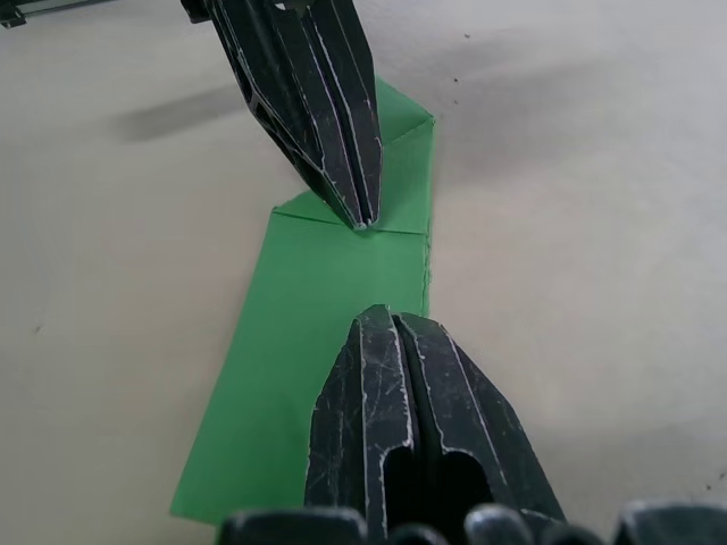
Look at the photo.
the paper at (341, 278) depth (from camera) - 0.117 m
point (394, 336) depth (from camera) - 0.081 m
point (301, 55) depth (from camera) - 0.106 m
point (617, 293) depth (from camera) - 0.112 m
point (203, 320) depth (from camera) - 0.116 m
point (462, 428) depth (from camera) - 0.061 m
